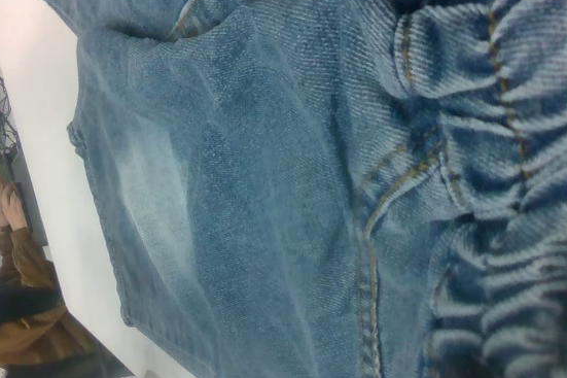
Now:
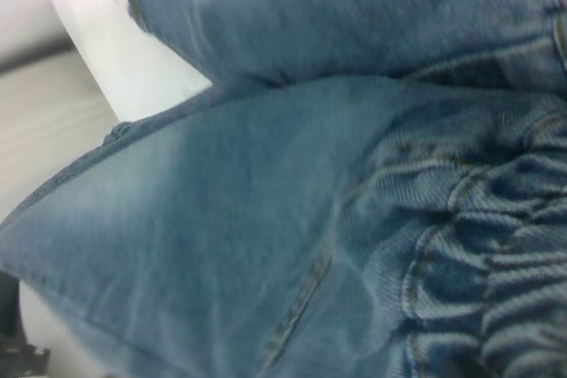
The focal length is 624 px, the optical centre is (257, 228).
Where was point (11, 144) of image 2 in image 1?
out of view
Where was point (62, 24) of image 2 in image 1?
out of view
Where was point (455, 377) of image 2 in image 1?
on the gripper
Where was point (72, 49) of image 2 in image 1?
out of view
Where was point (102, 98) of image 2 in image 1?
out of view
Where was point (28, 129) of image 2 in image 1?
out of view
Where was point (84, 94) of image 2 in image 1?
out of view
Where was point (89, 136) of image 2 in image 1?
out of view
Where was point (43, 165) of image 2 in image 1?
out of view
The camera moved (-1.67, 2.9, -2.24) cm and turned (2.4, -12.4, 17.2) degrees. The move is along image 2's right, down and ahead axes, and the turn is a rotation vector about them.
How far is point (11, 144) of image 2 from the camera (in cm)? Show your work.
In image 1: out of view, so can't triangulate
Depth ≈ 108.5 cm
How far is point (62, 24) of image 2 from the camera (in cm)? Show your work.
In image 1: out of view, so can't triangulate
Depth ≈ 105.0 cm
